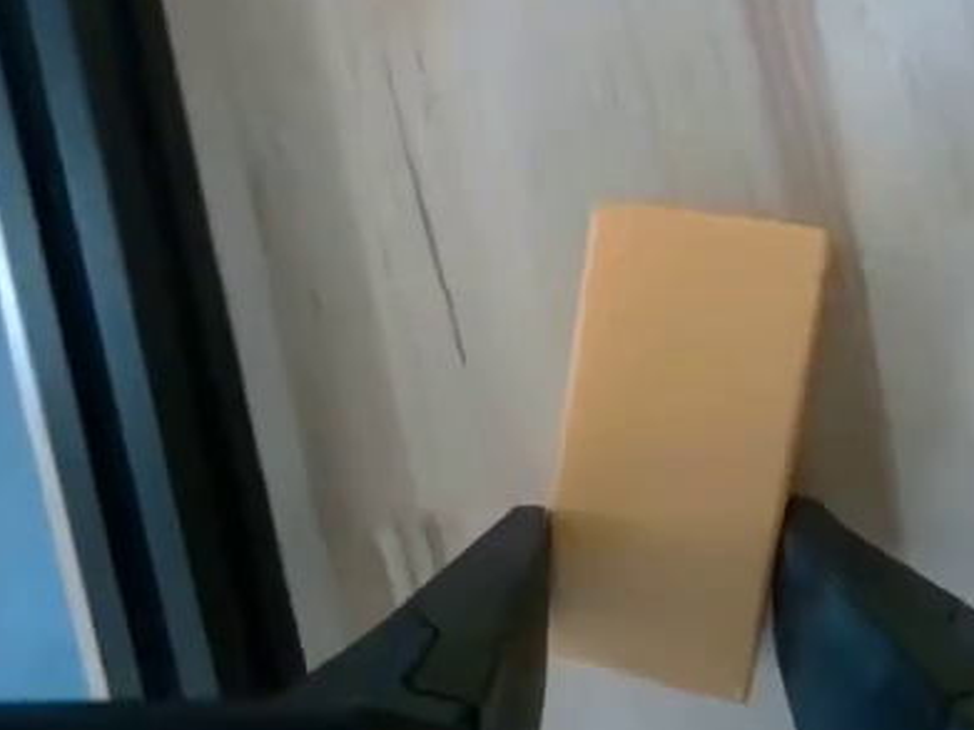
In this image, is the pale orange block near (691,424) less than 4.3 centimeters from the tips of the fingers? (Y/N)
Y
